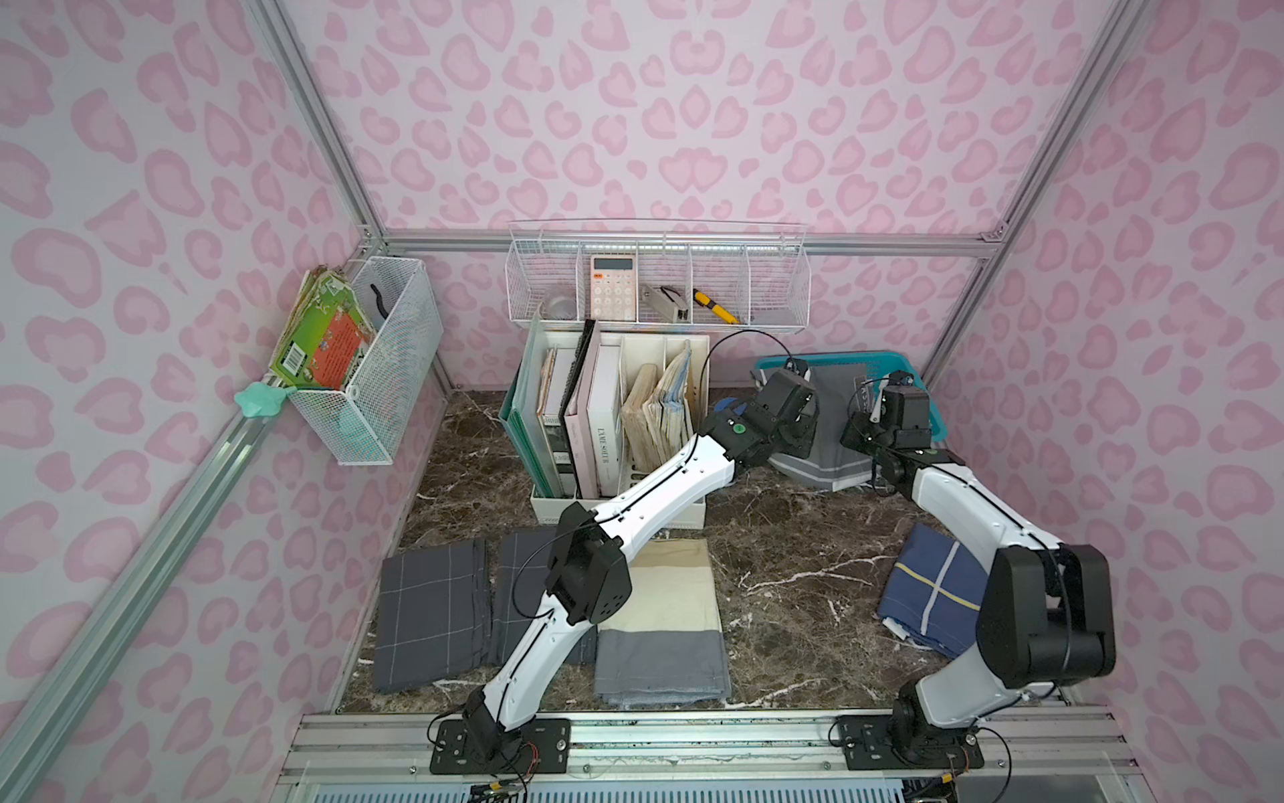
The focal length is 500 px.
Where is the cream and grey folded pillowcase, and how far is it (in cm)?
(666, 646), 83.0 cm
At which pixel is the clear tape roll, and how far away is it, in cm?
(563, 309), 100.0 cm
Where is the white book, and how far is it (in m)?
(604, 408), 0.833 m
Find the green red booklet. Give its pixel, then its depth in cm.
(328, 332), 74.8 cm
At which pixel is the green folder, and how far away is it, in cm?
(519, 417), 77.1 cm
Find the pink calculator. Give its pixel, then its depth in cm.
(614, 295), 96.6 cm
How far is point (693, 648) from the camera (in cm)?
82.9
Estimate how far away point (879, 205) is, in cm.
93.7
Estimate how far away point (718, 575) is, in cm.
92.0
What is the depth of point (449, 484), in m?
1.063
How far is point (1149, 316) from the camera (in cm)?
71.1
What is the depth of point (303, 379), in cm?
70.8
